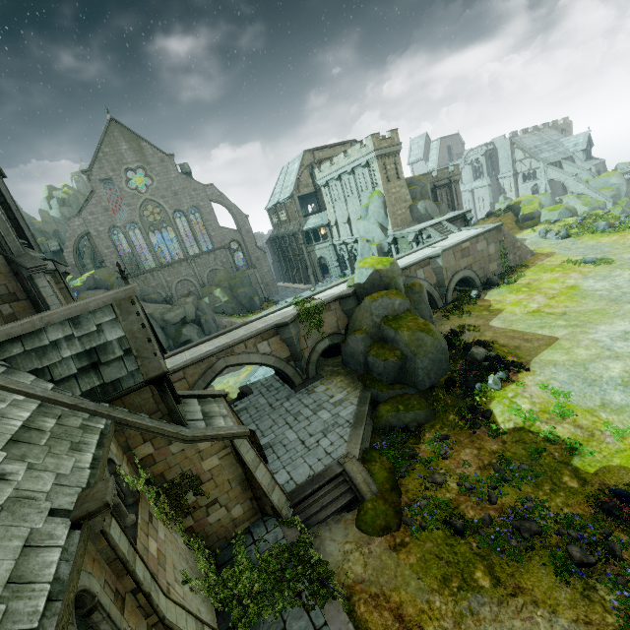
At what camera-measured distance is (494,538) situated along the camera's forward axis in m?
10.6

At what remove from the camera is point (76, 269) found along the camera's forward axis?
42.4m

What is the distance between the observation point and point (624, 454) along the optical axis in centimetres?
1178

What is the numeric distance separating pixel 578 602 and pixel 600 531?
8.14 feet

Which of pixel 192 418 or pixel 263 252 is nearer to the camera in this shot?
pixel 192 418

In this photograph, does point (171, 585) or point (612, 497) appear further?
point (612, 497)

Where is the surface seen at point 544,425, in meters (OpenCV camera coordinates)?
(9.90, 4.77, 13.57)

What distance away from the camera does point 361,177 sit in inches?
1528

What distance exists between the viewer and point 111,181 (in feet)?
141

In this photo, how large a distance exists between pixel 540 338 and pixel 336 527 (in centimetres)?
1576

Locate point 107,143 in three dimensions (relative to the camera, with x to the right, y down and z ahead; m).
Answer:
(-27.83, -23.07, 42.31)

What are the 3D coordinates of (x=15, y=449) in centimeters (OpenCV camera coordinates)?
(-647, 290, 680)

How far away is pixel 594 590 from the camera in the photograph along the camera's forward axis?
346 inches

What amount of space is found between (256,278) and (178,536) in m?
44.9

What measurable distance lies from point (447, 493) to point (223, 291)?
40.8 m

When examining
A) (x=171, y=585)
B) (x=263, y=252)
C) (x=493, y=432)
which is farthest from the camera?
(x=263, y=252)

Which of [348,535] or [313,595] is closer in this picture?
[313,595]

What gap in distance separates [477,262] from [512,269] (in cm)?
449

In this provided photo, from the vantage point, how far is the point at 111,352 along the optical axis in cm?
1096

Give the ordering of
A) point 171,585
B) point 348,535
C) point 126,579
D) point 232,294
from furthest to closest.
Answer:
point 232,294, point 348,535, point 171,585, point 126,579

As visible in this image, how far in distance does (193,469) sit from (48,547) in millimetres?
6515

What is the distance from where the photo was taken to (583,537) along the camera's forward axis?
990 cm

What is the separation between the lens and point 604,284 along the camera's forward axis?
22.6 metres
